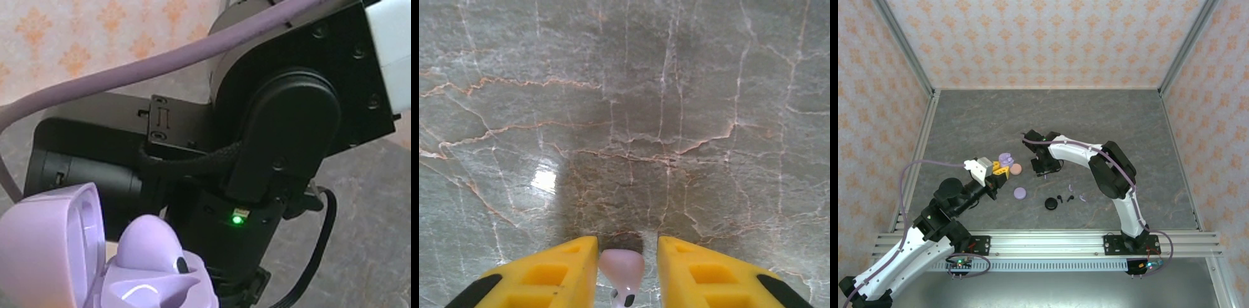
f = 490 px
How far away from the viewer does point <344, 129> sit?
=> Roughly 7.9 inches from the viewpoint.
Tell me if point <257, 145> is nearer to the camera than 16 inches.
=> yes
Point <80, 4> vs point <200, 207>: how much deeper into the scene is the first?
=> Depth difference is 20.1 inches.
Find the distance between point <200, 207> and point <80, 4>.
=> The distance is about 23.7 inches.
Tell me the distance from the viewpoint to point <237, 149>.
=> About 7.7 inches.
